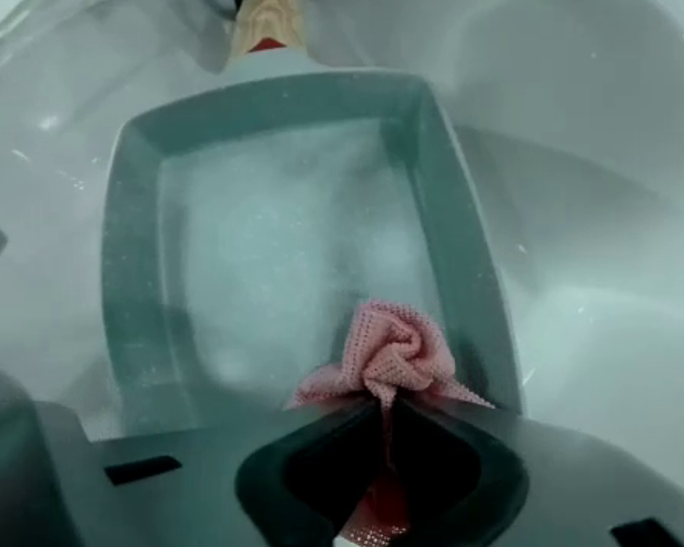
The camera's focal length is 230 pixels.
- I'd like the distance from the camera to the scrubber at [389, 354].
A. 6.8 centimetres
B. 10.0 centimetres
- B
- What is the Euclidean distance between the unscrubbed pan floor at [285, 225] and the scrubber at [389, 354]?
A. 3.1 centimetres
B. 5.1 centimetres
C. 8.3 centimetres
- C
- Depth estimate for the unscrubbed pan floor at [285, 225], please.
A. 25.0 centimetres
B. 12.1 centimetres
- B
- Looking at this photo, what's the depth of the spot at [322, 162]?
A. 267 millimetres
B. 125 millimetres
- B
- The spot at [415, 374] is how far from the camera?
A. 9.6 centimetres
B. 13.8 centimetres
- A
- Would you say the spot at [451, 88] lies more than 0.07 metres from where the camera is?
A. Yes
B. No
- A
